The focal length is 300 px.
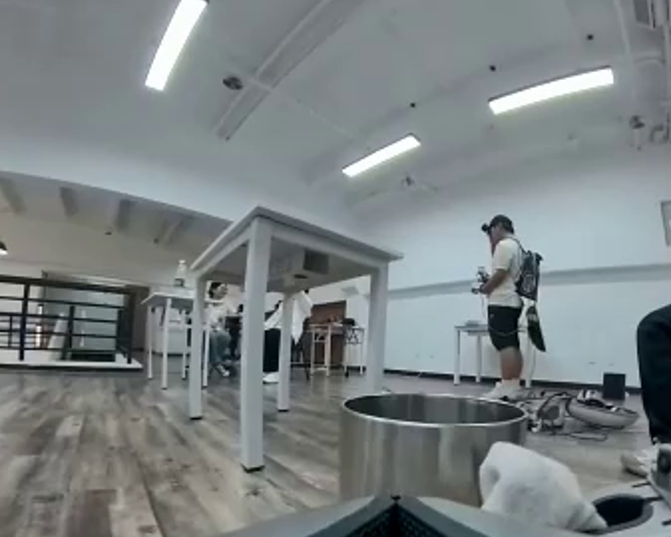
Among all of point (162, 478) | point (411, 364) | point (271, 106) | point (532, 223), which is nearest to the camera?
point (162, 478)

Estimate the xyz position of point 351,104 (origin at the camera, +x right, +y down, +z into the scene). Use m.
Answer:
(0.149, -2.125, 3.885)

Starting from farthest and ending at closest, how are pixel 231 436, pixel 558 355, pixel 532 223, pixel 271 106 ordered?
pixel 271 106
pixel 532 223
pixel 558 355
pixel 231 436

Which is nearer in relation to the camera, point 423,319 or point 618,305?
point 618,305

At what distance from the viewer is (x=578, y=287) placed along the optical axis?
2976mm

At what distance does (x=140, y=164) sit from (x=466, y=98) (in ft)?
13.260

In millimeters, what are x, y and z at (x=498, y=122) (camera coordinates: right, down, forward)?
(1978, -1999, 3546)

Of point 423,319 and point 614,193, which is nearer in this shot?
point 614,193

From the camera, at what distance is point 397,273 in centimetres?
513.6

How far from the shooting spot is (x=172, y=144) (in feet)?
13.345

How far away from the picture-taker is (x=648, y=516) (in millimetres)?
85

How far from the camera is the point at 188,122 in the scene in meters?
4.230

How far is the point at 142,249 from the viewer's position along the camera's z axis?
6.554 m

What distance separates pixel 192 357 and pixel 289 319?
1.874 feet

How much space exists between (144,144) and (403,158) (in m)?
3.580

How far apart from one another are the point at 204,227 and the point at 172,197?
2.313 meters

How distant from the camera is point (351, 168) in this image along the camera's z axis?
4.223 meters

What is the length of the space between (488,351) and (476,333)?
2.139ft

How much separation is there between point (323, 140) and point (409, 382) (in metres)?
3.683

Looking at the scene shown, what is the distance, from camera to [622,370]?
2.325 meters

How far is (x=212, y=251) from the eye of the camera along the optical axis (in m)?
1.237

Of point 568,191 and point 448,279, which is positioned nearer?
point 568,191

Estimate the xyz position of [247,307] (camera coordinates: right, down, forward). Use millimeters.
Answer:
(-247, 102, 849)
